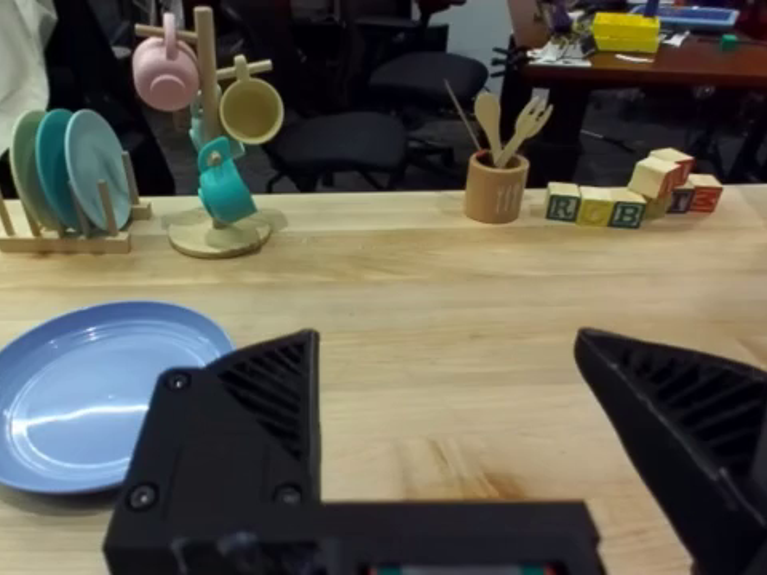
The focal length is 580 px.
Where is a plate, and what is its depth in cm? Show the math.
Position in the image: (58, 396)
Edge pixels: (3, 483), (154, 302)
Span in pixels = sqrt((154 - 3)**2 + (483 - 302)**2) = 236 px
Real span ~ 16.8 cm
Distance from the camera = focal length * real span / span in pixels = 580 * 16.8 / 236 = 41.3 cm
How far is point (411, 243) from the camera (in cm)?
57.5
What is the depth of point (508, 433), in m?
0.382
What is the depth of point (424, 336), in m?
0.461
